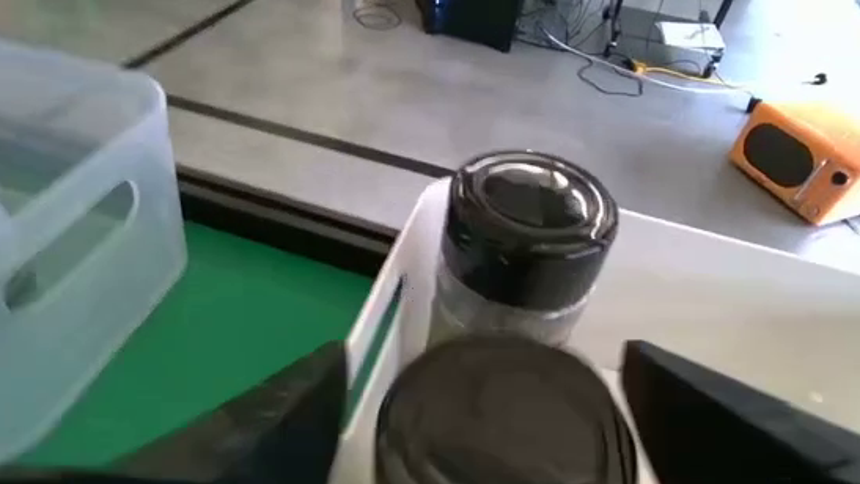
The left/right gap between the gripper fingers and the dark lid at pixel <530, 217> measures 0.015 meters right.
Along the gripper's pointing direction, the dark lid at pixel <530, 217> lies ahead of the fingertips by 0.042 meters.
Judging by the wrist camera, the tool tip reaches alignment with the dark lid at pixel <530, 217> by moving up.
